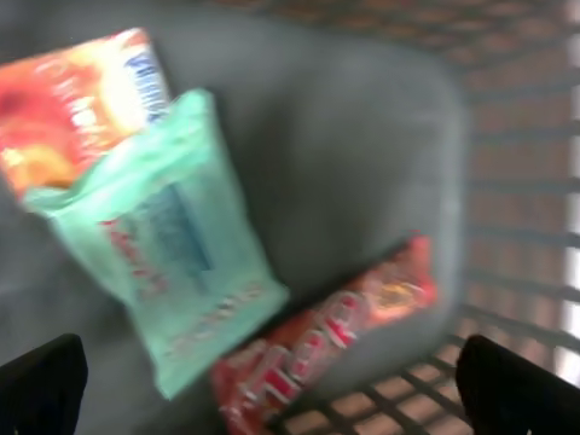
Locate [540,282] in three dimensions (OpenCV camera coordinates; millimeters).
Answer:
(171, 44, 275)

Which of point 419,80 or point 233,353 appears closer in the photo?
point 233,353

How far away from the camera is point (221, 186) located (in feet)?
0.633

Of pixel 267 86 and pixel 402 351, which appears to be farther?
pixel 402 351

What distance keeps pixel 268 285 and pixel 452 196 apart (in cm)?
17.2

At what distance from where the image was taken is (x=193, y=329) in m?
0.197

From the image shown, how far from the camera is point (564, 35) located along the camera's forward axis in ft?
0.766

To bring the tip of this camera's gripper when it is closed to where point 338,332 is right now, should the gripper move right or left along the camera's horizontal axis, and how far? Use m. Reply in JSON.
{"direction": "right", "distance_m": 0.036}

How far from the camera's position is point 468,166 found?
0.308 meters

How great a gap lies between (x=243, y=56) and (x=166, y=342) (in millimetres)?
156

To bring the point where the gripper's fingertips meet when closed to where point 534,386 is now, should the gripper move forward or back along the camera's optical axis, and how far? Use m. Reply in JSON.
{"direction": "back", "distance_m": 0.022}

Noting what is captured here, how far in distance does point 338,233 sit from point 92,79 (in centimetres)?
16.9

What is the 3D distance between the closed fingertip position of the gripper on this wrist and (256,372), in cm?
13.2

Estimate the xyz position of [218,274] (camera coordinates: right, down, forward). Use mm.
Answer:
(-37, 29, 198)

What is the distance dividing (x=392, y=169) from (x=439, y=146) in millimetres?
52

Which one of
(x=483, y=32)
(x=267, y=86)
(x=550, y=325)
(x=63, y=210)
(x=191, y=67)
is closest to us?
(x=63, y=210)

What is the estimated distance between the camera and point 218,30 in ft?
0.664

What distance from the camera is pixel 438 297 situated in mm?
315

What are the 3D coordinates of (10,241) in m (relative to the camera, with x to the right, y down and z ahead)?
(-0.122, 0.010, 0.164)

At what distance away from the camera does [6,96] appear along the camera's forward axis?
0.139m

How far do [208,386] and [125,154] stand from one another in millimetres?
135

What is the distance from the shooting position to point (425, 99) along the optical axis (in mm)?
292

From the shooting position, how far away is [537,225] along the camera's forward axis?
0.898ft

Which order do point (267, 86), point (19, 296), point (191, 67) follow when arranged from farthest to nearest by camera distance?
point (267, 86) → point (191, 67) → point (19, 296)

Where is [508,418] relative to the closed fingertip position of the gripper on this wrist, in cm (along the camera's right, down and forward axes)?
(5.1, 0.8, -1.2)

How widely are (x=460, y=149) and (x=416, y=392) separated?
18.1 centimetres

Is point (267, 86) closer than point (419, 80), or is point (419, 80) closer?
point (267, 86)
